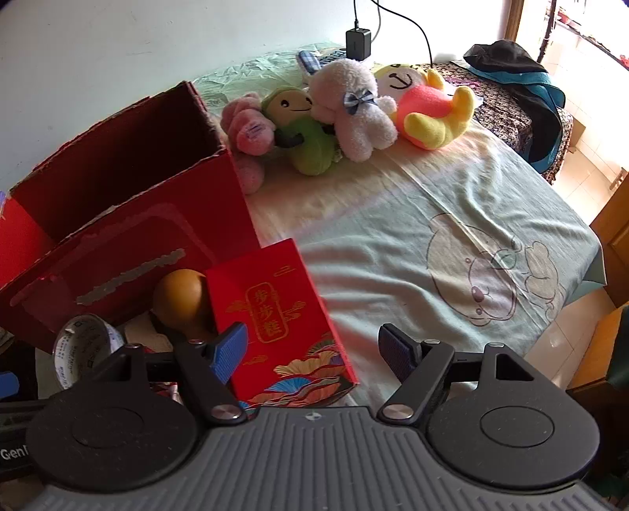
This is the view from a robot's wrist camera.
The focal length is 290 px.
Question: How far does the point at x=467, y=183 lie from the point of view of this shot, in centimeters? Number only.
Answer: 33

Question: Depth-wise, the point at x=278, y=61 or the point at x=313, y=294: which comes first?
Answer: point at x=313, y=294

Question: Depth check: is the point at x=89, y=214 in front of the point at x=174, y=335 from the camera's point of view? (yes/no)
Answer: no

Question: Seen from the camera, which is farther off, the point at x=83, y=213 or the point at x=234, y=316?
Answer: point at x=83, y=213

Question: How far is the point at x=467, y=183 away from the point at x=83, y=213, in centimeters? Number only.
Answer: 49

